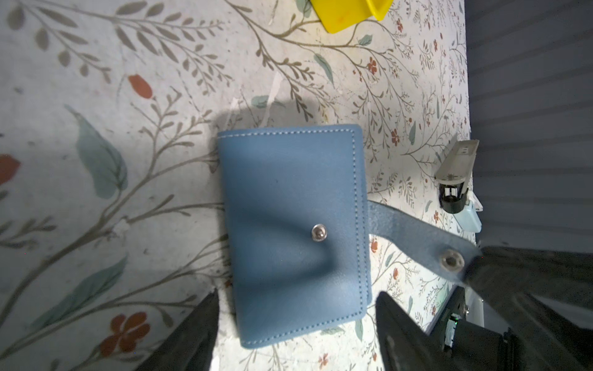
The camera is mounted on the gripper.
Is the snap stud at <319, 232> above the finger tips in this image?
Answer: yes
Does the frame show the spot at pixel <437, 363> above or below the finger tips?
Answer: below
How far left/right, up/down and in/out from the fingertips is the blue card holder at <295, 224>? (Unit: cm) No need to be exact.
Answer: 0 left / 3 up / 2 forward
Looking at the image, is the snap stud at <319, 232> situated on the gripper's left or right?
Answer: right
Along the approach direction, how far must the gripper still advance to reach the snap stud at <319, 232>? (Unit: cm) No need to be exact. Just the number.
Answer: 2
